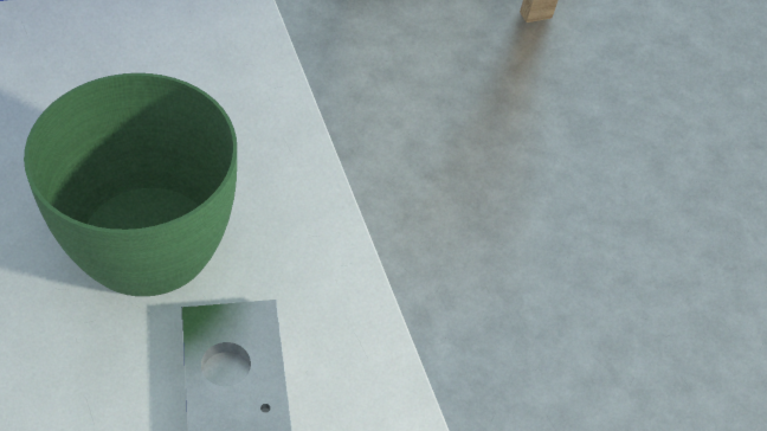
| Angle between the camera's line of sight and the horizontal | 52 degrees |
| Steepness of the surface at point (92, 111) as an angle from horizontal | 87 degrees |
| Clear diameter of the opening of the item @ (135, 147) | 6 inches |
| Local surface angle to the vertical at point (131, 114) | 6 degrees |
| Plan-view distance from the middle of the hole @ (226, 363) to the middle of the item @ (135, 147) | 6 inches |
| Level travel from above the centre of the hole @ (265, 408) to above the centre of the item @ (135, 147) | 8 inches |
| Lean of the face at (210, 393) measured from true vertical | 90 degrees |
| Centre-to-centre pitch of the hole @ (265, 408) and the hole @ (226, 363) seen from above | 2 inches |
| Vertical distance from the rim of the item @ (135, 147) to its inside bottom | 5 inches |
